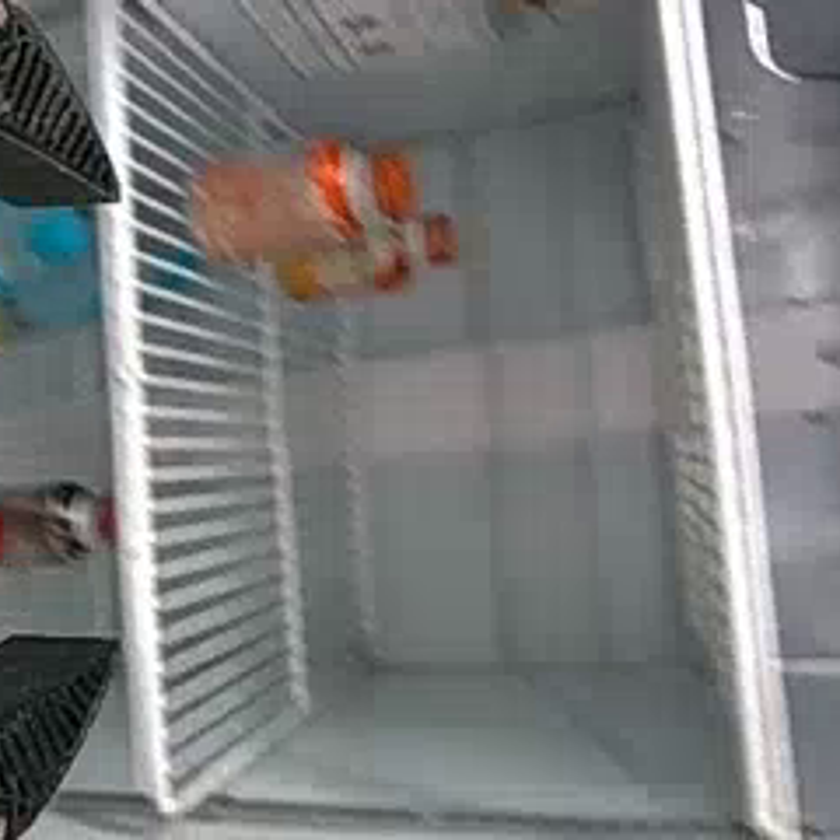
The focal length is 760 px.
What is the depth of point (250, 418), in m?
0.540
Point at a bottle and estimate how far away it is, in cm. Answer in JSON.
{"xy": [274, 204], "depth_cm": 43.4}
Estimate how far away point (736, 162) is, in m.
0.612
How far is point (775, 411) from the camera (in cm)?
60.1
